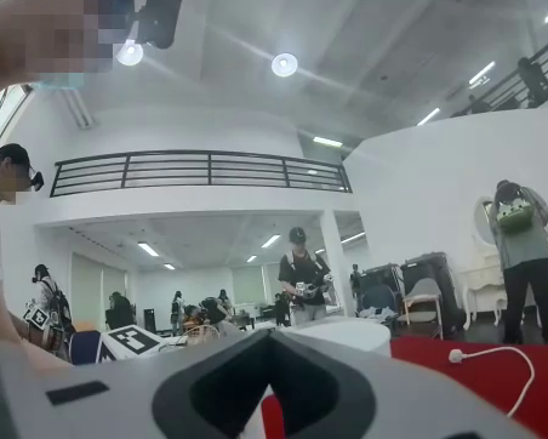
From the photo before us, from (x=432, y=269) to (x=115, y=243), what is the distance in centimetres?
552.8

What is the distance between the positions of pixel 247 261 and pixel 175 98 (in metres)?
4.443

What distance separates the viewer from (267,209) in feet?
9.818

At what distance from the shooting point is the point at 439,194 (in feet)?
6.705

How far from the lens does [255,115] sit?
152.36 inches

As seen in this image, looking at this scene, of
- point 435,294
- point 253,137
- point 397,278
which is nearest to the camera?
point 435,294

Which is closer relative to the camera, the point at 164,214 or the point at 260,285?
the point at 164,214

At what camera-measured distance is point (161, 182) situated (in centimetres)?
269.6

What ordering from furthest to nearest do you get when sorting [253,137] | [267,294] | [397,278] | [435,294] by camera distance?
[267,294]
[253,137]
[397,278]
[435,294]

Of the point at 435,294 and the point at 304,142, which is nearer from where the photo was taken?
the point at 435,294

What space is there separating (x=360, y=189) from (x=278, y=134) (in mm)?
2091

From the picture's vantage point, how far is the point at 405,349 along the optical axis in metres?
0.465

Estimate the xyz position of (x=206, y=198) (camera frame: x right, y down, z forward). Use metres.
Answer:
(-1.023, -0.336, 2.733)

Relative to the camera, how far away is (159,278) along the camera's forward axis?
4757 mm

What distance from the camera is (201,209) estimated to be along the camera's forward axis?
265.4 cm

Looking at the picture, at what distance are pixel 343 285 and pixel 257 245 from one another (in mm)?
2431

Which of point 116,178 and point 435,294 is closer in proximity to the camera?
point 435,294

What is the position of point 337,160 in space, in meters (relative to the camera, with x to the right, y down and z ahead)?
(1.541, -1.463, 4.324)

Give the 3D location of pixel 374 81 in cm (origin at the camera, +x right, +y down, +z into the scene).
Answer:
(238.4, -343.5, 368.8)

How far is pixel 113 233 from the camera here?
2948 millimetres

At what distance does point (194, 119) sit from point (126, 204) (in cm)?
210.4

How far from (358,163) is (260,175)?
2006 mm

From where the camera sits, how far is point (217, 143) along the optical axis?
327.3 cm
